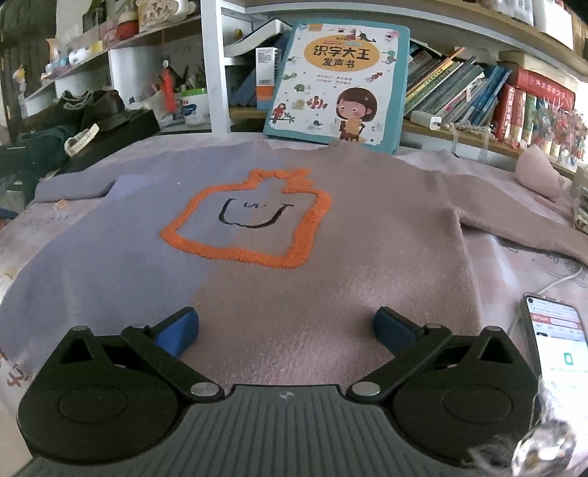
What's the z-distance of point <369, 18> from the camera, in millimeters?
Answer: Around 464 millimeters.
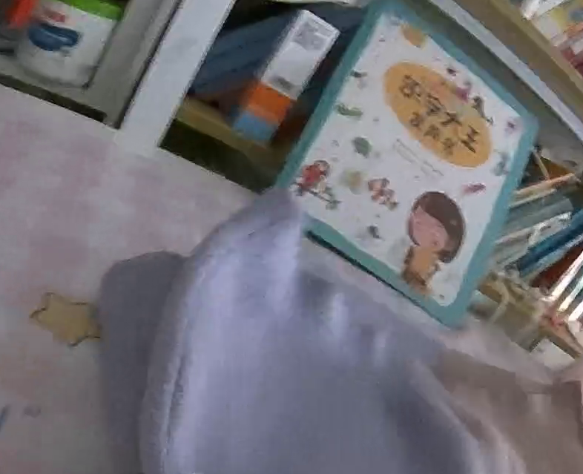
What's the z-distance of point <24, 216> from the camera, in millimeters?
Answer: Around 284 millimeters.
